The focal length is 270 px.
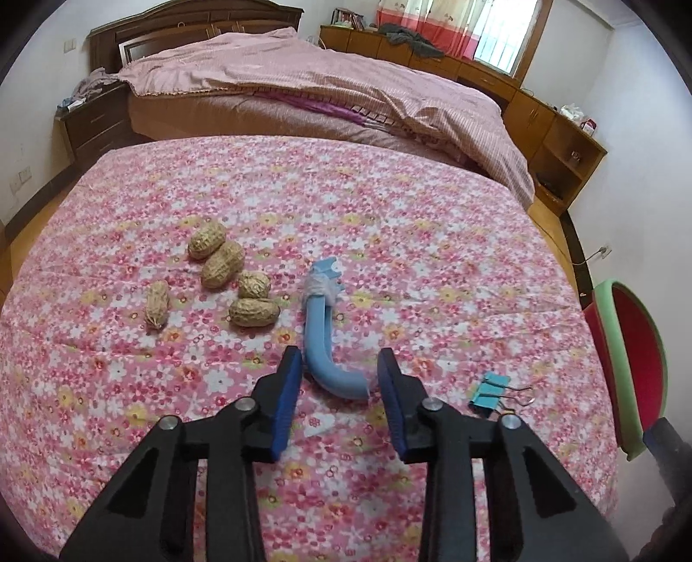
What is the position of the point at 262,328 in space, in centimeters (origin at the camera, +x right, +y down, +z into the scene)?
(-4.1, 2.2, 13.1)

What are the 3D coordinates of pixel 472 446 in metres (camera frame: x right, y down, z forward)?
(0.040, 0.049, 0.064)

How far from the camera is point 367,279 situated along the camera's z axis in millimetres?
161

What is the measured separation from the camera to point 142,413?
90 millimetres

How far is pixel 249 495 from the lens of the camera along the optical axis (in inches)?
1.80

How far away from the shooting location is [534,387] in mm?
134

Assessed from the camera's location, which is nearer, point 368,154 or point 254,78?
point 368,154

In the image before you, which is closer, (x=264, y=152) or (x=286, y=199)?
(x=286, y=199)

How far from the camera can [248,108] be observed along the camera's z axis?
657 mm

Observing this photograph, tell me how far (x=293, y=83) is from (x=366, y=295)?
0.790m

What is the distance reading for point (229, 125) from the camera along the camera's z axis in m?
0.702

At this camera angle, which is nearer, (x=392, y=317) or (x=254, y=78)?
(x=392, y=317)

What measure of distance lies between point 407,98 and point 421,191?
1.826 feet

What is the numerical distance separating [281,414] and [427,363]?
8.7 cm

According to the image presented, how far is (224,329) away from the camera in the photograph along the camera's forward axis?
0.413 feet

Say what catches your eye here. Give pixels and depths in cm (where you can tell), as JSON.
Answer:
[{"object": "pink quilt", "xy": [329, 87], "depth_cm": 60.3}, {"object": "bin", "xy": [623, 359]}, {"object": "pink floral cloth", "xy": [389, 208], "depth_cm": 20.8}, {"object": "teal binder clip", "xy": [493, 394], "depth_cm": 12.3}]

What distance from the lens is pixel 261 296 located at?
0.133 m

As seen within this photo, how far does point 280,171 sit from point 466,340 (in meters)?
0.199
